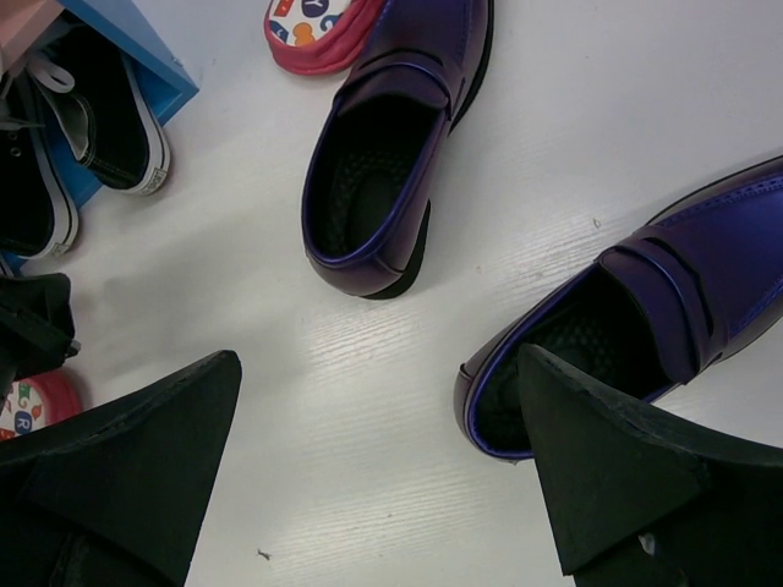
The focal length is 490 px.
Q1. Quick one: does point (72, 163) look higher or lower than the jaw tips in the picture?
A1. Higher

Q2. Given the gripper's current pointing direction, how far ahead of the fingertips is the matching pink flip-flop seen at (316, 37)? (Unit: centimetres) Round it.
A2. Approx. 32 centimetres

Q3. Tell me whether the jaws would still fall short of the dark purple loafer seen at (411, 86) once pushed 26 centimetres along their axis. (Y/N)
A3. N

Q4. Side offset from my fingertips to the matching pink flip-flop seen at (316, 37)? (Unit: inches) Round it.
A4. 2 inches to the left

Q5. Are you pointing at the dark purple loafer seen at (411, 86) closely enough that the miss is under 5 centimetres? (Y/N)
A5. Y

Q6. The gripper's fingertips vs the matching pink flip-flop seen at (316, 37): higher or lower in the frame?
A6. Lower

